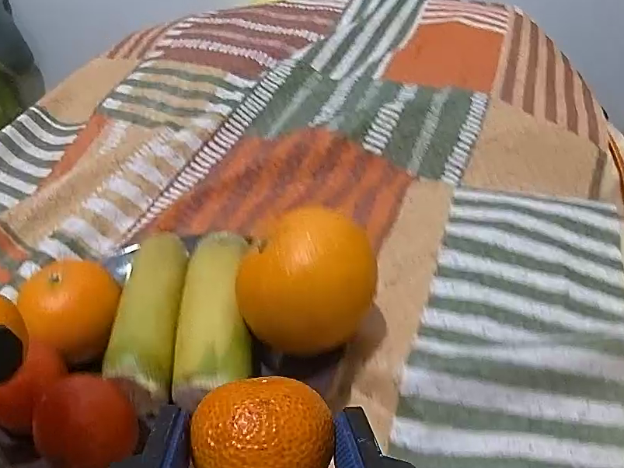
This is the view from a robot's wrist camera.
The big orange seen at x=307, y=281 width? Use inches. Roughly 2.3 inches.
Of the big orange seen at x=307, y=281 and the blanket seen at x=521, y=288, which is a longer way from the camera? The blanket.
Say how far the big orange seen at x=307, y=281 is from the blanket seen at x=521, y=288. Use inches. Roughly 5.5 inches.
